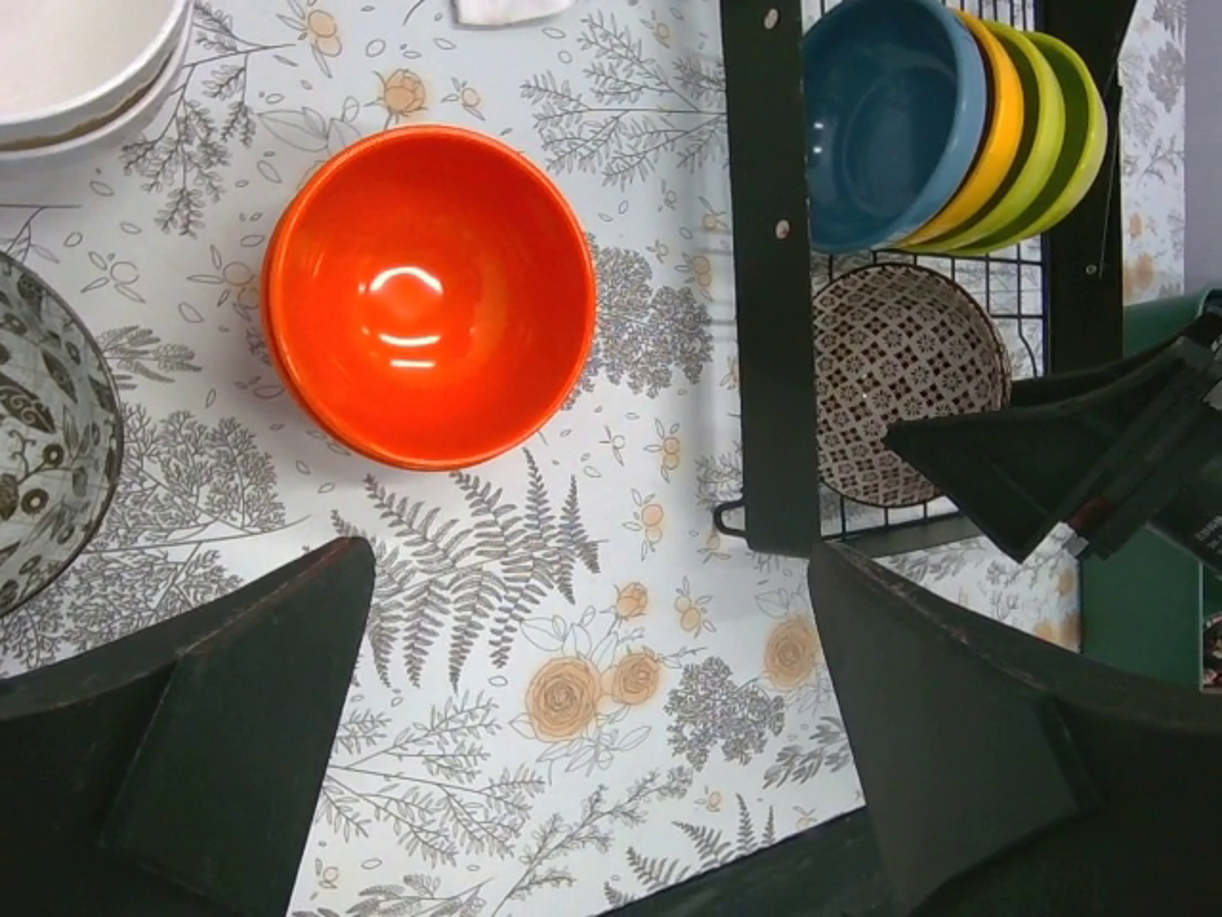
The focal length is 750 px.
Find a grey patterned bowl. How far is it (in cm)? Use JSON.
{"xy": [39, 449], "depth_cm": 23.8}
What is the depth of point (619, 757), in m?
0.372
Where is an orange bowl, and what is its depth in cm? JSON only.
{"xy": [428, 297], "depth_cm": 28.6}
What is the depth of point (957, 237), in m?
0.377
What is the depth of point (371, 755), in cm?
31.0
